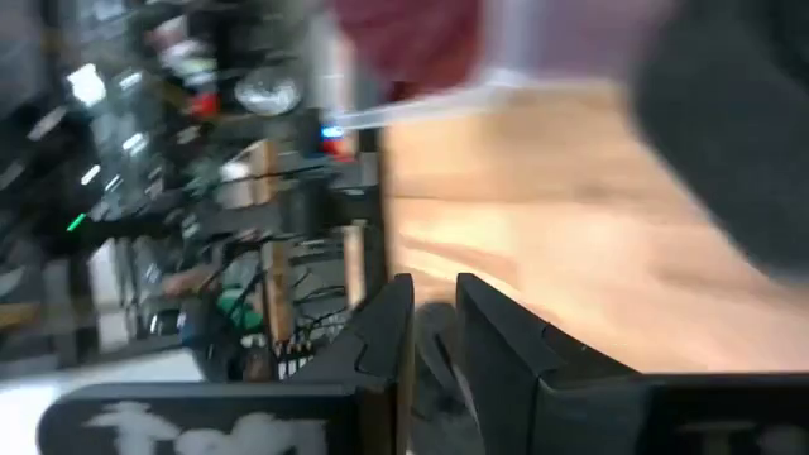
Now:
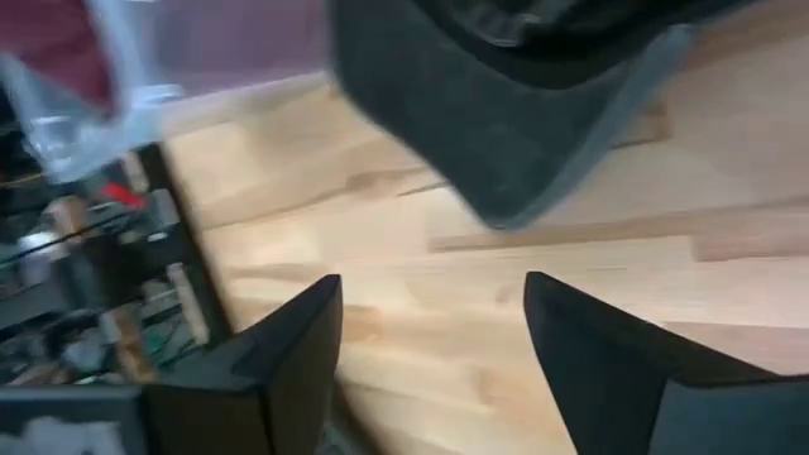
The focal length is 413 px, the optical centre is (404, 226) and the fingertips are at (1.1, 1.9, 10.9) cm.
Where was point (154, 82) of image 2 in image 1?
[517, 66]
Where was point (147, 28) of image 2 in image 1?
[531, 18]
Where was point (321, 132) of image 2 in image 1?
[562, 136]
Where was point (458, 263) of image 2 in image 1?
[684, 299]
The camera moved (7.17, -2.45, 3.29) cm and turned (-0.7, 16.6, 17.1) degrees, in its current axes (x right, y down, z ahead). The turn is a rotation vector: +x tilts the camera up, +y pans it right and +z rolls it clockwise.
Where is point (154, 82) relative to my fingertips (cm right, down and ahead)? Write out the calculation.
Match in image 1: (517, 66)
Lens distortion: small
Without the rotation = (517, 66) rotated by (0.7, -16.6, -17.1) degrees = (345, 55)
Shift in x = 345 − 154 = 191 px
Pixels from centre = 345 − 404 = -59 px
Depth = (focal length × move right − pixels from centre × move ahead) / shift = (413 × 7.17 − (-59) × 3.29) / 191 = (2961.21 − (-194.11)) / 191 = 3155.32 / 191 = 16.5 cm
Right of the camera = (x − centre x) × depth / focal length = (154 − 404) × 16.5 / 413 = -10.0 cm
Down from the camera = (y − centre y) × depth / focal length = (82 − 226) × 16.5 / 413 = -5.8 cm
Offset = (right, down, depth) − fingertips = (-10.0, -5.8, 16.5) − (1.1, 1.9, 10.9) = (-11.1, -7.7, 5.6) cm
Between the fingers? no
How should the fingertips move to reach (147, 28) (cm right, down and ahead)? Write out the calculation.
Match in image 1: (531, 18)
Lens distortion: small
Without the rotation = (531, 18) rotated by (0.7, -16.6, -17.1) degrees = (344, 7)
Shift in x = 344 − 147 = 197 px
Pixels from centre = 344 − 404 = -60 px
Depth = (focal length × move right − pixels from centre × move ahead) / shift = (413 × 7.17 − (-60) × 3.29) / 197 = (2961.21 − (-197.4)) / 197 = 3158.61 / 197 = 16.0 cm
Right of the camera ≈ -10.1 cm
Down from the camera ≈ -7.8 cm
Offset = (right, down, depth) − fingertips = (-10.1, -7.8, 16.0) − (1.1, 1.9, 10.9) = (-11.2, -9.7, 5.1) cm
Between the fingers? no
